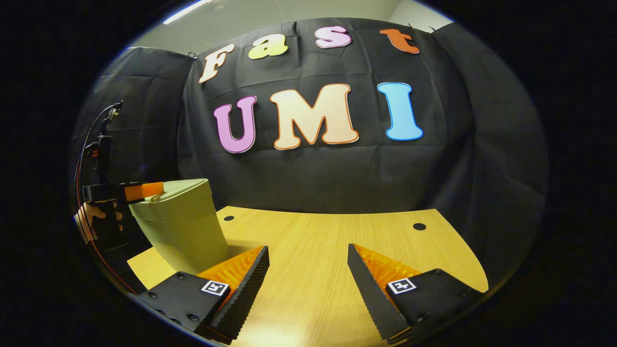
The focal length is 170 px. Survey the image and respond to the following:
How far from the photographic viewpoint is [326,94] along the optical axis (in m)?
0.625

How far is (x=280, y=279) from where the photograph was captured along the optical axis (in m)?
0.339

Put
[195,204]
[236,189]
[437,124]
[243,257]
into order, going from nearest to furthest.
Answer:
[243,257] < [195,204] < [437,124] < [236,189]

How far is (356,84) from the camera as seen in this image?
59.2cm

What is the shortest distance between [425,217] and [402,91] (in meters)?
0.658

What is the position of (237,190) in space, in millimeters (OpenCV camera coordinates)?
(-397, 105, 829)

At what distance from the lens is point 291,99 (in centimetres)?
66.2

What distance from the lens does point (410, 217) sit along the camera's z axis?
1.925 feet

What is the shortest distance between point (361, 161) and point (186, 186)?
633 mm

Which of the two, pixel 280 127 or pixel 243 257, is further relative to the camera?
pixel 280 127

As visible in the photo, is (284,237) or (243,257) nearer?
(243,257)

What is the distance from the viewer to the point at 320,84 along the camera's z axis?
625 mm

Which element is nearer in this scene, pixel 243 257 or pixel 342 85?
pixel 243 257

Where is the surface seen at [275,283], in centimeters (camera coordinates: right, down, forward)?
(-8.7, 33.1, 32.4)

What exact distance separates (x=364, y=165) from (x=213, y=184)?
2.838 feet

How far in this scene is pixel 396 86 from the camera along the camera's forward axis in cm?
54.7

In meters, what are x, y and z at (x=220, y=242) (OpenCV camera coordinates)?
(-0.271, 0.239, 0.394)

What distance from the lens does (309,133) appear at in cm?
67.7

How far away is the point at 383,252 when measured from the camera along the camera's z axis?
0.414 m

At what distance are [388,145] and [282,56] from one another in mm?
755

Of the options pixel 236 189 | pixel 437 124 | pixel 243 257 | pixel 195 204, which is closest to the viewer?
pixel 243 257

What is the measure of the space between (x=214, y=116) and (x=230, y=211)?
63.5 cm

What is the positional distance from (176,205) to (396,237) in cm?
66.9
